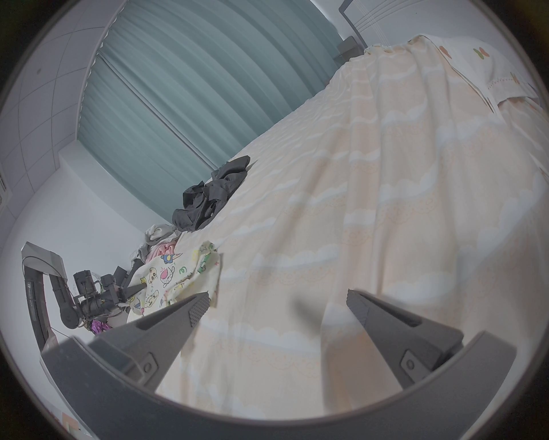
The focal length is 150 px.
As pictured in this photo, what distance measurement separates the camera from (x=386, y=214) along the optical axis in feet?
0.34

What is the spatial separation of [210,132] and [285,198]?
4.897 ft

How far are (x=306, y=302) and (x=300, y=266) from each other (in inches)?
1.37

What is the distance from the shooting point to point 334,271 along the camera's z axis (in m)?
0.11

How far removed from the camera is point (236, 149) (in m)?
1.39

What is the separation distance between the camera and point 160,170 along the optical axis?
1.58 metres

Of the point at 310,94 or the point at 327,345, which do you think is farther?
the point at 310,94

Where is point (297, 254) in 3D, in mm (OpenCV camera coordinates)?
(24, 34, 147)

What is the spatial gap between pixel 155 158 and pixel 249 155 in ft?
5.27

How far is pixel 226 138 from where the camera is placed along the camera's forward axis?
1.32 m

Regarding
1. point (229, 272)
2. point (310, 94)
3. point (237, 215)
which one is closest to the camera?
point (229, 272)

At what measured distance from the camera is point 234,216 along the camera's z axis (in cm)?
32.6

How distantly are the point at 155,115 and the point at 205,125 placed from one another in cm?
62.5

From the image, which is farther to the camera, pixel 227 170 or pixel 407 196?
pixel 227 170

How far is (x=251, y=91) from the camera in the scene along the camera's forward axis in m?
1.00

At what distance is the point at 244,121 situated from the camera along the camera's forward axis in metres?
1.19

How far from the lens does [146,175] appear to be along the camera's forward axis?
1630 mm

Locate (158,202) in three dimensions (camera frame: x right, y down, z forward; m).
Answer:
(-1.860, -0.288, 1.995)

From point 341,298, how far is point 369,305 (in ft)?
0.09

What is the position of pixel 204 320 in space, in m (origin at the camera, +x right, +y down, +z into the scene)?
(-0.101, 0.145, 0.179)

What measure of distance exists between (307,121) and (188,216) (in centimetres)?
57.7

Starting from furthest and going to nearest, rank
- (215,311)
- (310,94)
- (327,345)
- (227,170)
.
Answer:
(310,94) > (227,170) > (215,311) > (327,345)
